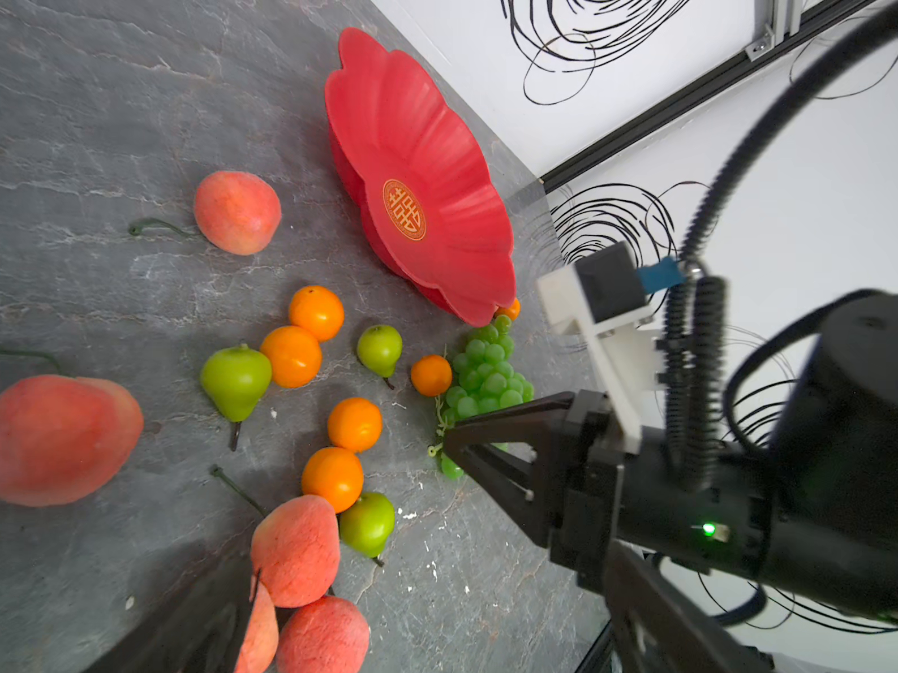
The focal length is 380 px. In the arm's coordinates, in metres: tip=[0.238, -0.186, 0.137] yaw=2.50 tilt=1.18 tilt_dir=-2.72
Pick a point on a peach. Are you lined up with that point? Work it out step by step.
Peach: pixel (57, 430)
Spot straight below the gripper: (202, 562)
Gap right in the image: about -0.066 m
Gap up in the image: about 0.035 m
Image right, in the arm's axes = (cos(yaw), sin(yaw)) = (cos(2.50), sin(2.50)) = (-0.801, 0.598)
Image up, in the arm's axes = (-sin(yaw), cos(yaw)) = (-0.598, -0.801)
Move = gap right * image right + gap up * image up = -0.066 * (-0.801, 0.598) + 0.035 * (-0.598, -0.801) = (0.032, -0.068) m
New position = tip + move = (0.238, -0.186) + (0.032, -0.068) = (0.270, -0.254) m
Length of the move = sqrt(0.032^2 + (-0.068)^2) = 0.075 m
Lined up (within 0.02 m)? 0.075 >= 0.02, so no
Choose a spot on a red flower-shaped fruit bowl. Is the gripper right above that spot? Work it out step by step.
Red flower-shaped fruit bowl: pixel (405, 147)
Spot straight below the gripper: (202, 562)
Gap right in the image: about 0.107 m
Gap up in the image: about 0.356 m
Image right, in the arm's axes = (cos(yaw), sin(yaw)) = (cos(2.50), sin(2.50)) = (-0.801, 0.598)
Image up, in the arm's axes = (-sin(yaw), cos(yaw)) = (-0.598, -0.801)
Move = gap right * image right + gap up * image up = 0.107 * (-0.801, 0.598) + 0.356 * (-0.598, -0.801) = (-0.299, -0.221) m
New position = tip + move = (0.238, -0.186) + (-0.299, -0.221) = (-0.061, -0.407) m
Length of the move = sqrt((-0.299)^2 + (-0.221)^2) = 0.372 m
Lined up (within 0.02 m)? 0.372 >= 0.02, so no
